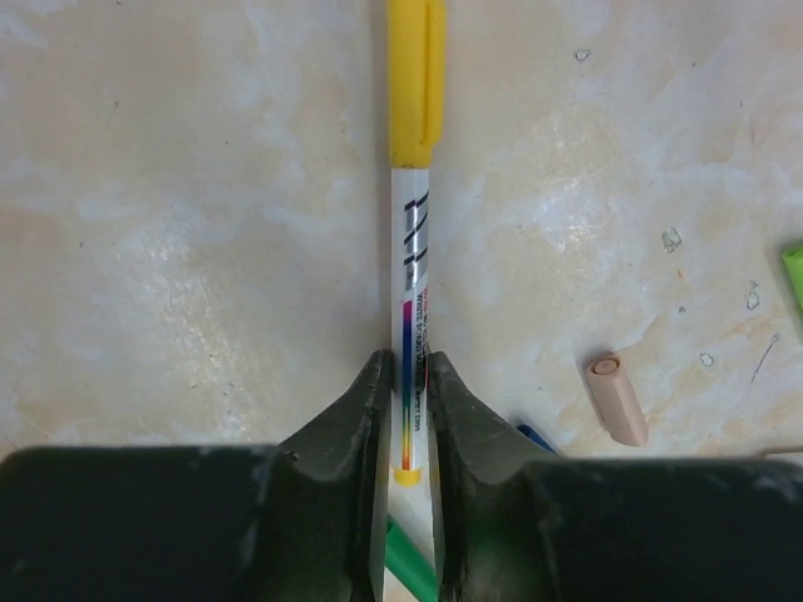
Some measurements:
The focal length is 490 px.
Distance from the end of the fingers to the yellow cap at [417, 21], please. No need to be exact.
4 inches

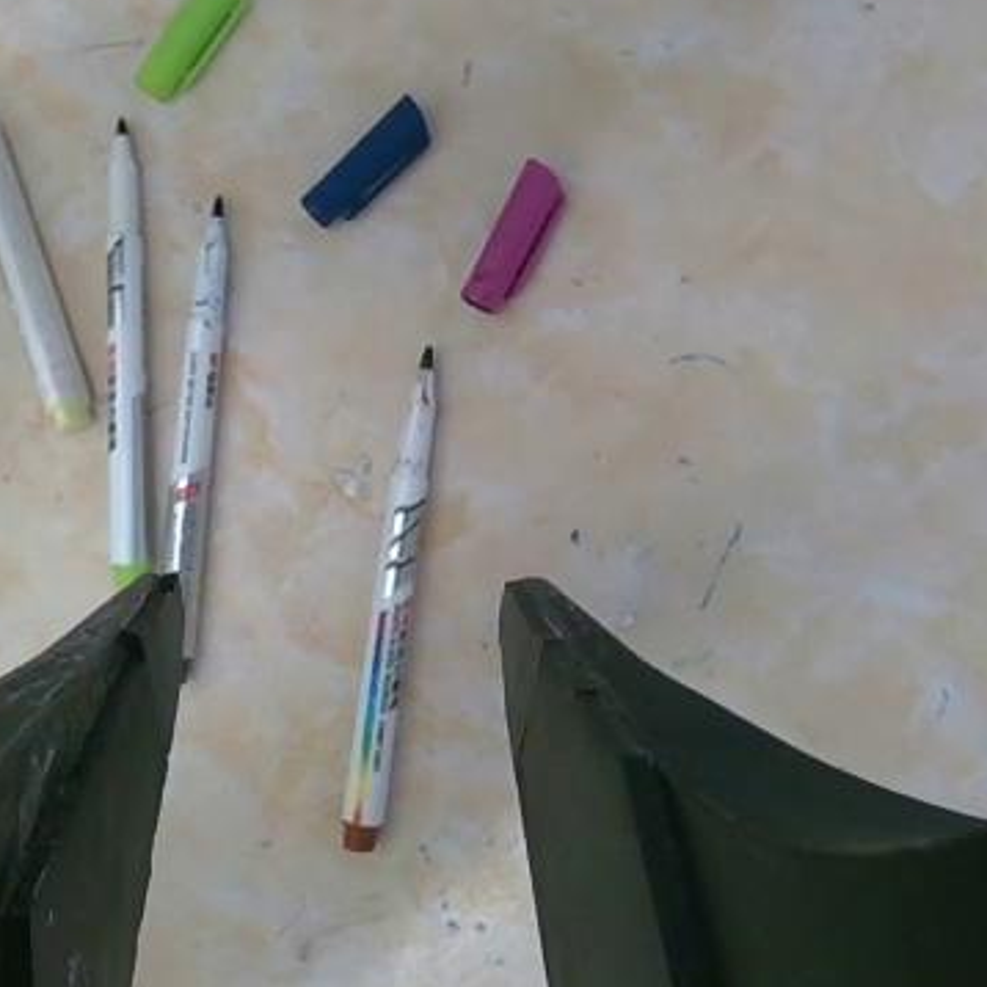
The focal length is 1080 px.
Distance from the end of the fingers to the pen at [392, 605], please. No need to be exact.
5 inches

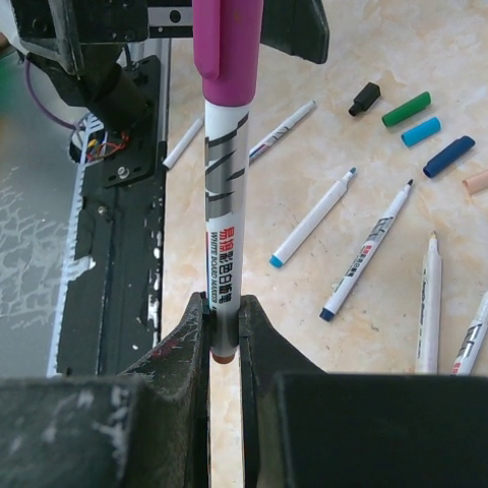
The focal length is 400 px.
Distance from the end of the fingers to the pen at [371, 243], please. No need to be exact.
8 inches

